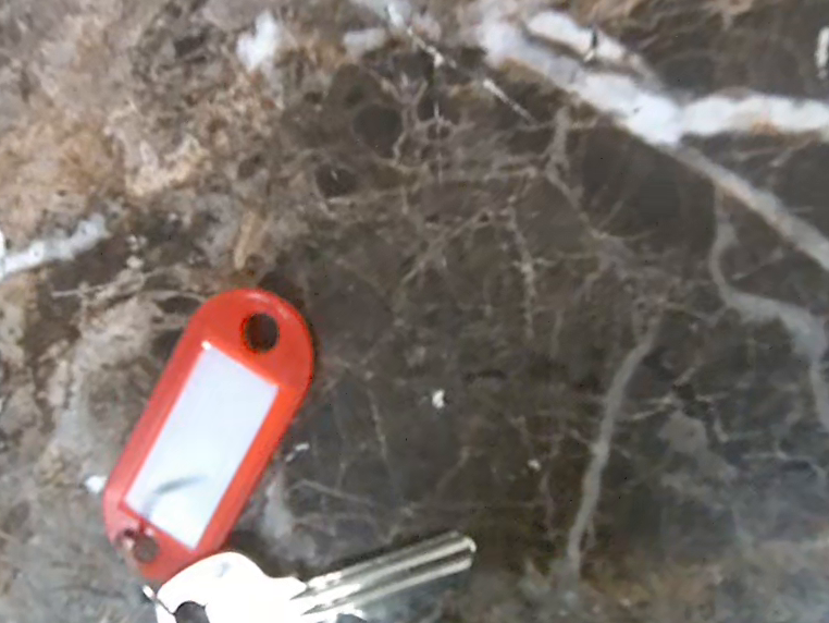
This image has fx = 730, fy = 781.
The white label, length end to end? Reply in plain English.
Measured along its longest side, the white label is about 30 millimeters.
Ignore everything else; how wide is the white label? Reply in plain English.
The breadth of the white label is about 14 millimeters.
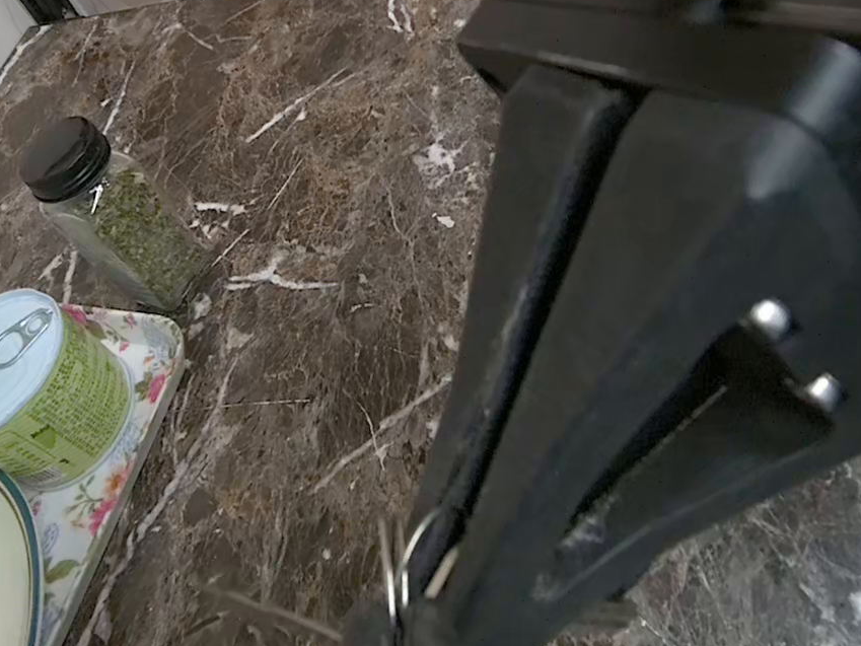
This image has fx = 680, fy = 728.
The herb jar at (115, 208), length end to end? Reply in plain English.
Measured along its longest side, the herb jar at (115, 208) is about 112 millimeters.
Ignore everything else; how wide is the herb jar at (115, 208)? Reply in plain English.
The breadth of the herb jar at (115, 208) is about 56 millimeters.
